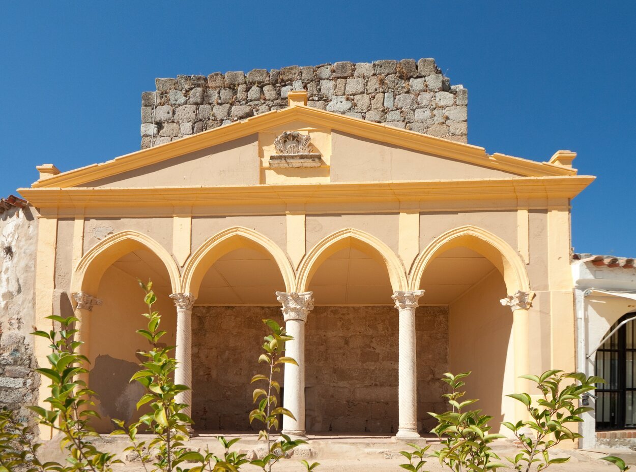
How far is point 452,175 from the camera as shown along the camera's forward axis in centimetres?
966

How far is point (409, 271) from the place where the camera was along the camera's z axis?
9391 mm

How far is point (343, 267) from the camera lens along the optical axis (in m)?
11.3

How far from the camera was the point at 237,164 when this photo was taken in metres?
9.98

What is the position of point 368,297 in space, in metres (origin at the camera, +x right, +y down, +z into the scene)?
(1.03, 1.27, 13.25)

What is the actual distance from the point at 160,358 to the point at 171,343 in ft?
34.5

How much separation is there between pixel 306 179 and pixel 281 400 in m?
5.73

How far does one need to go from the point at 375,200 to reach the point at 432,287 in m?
3.34

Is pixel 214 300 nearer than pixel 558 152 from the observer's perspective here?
No

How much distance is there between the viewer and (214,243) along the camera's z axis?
9.73 meters

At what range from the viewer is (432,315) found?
1368 cm

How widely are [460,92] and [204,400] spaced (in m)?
8.50

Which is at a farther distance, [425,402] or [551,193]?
[425,402]

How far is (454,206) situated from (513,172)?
1015 mm

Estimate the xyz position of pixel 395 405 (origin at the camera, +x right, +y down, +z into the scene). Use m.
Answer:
(1.58, 3.47, 13.13)

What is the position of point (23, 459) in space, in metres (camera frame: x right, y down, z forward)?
(-1.47, 1.11, 3.19)

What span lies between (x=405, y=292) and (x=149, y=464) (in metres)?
4.22

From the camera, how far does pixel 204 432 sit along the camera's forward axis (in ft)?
40.0

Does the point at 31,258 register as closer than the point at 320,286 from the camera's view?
Yes

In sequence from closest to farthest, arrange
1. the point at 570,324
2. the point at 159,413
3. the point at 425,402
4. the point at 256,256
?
the point at 159,413, the point at 570,324, the point at 256,256, the point at 425,402

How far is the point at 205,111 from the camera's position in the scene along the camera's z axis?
46.7ft

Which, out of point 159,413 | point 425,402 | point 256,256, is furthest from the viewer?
point 425,402

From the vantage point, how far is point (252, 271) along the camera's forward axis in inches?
459
